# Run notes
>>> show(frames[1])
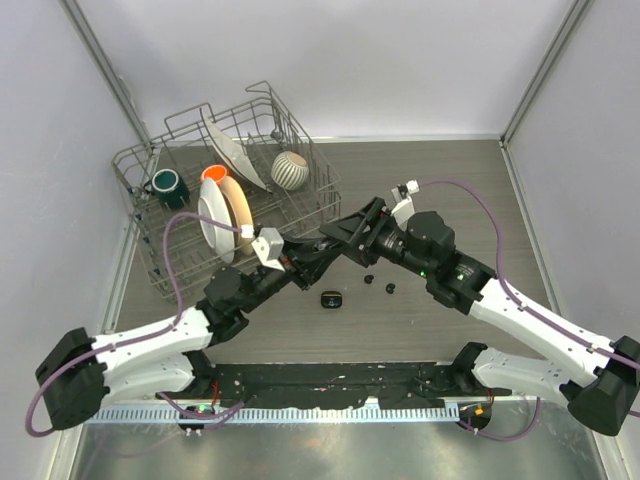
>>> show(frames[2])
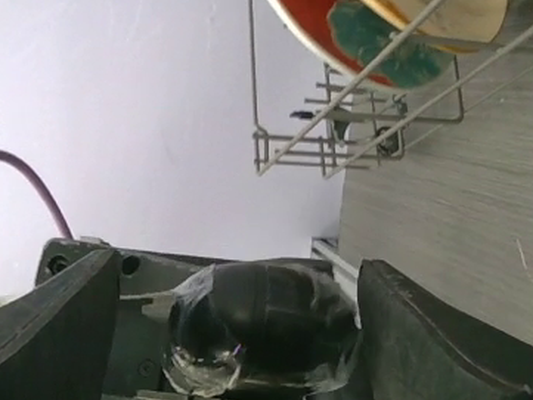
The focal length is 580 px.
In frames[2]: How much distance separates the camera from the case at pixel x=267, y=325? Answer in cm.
Somewhere near 11.5 cm.
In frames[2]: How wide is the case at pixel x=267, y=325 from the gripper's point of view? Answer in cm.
I'd estimate 2.5 cm.
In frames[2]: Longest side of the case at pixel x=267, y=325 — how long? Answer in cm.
About 4.0 cm, I think.
